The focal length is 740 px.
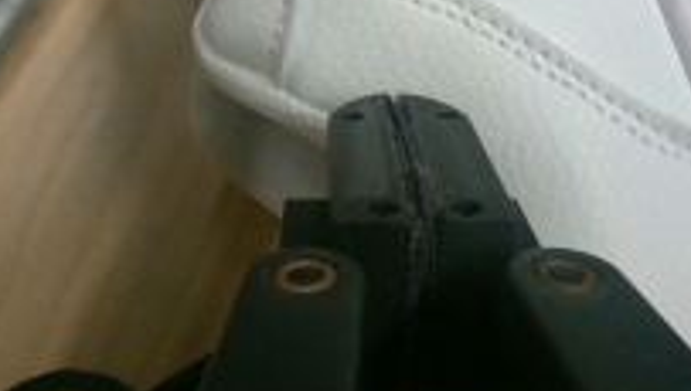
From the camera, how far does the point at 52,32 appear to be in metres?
0.18

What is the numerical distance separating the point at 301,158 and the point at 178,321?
0.07 metres

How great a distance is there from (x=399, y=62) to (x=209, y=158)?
0.09 m

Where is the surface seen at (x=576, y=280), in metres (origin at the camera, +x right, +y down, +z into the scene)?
(0.023, 0.008, 0.075)

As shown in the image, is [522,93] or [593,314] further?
[522,93]

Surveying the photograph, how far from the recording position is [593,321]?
6.8 cm

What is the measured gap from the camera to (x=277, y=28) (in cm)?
10.8

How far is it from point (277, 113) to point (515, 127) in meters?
0.03

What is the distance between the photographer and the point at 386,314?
0.08m

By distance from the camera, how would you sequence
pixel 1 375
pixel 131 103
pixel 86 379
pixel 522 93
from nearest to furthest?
pixel 86 379, pixel 522 93, pixel 1 375, pixel 131 103

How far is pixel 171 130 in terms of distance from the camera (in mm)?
179

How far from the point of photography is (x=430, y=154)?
0.09m

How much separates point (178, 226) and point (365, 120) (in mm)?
87

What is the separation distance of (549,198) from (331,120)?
0.03 metres

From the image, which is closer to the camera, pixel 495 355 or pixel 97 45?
pixel 495 355

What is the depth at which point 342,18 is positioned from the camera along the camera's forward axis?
10.7 centimetres

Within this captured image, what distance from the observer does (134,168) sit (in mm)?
174

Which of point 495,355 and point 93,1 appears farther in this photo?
point 93,1

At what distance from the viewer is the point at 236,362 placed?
63 mm

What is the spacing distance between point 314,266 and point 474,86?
4.1cm

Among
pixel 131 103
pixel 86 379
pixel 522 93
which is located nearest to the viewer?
pixel 86 379

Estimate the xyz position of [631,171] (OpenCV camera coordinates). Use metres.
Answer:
(0.038, -0.003, 0.099)

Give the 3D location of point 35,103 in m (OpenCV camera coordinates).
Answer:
(-0.075, -0.022, 0.175)
